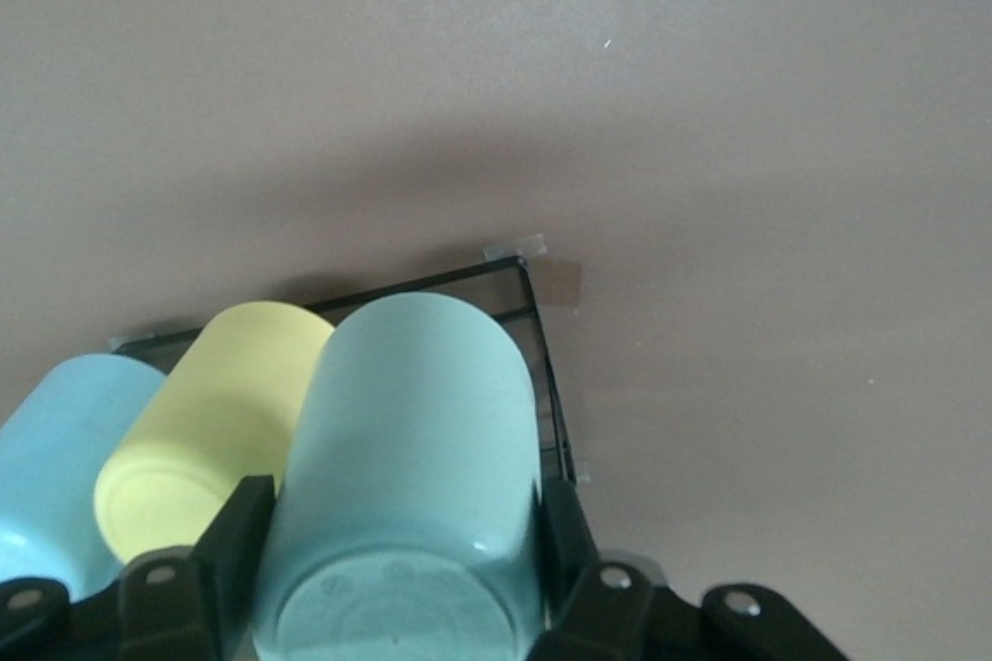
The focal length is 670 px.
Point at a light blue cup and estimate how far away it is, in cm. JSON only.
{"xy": [400, 566], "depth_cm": 12.3}
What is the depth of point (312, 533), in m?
0.128
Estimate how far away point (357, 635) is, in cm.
12.8
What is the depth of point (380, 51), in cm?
30.9
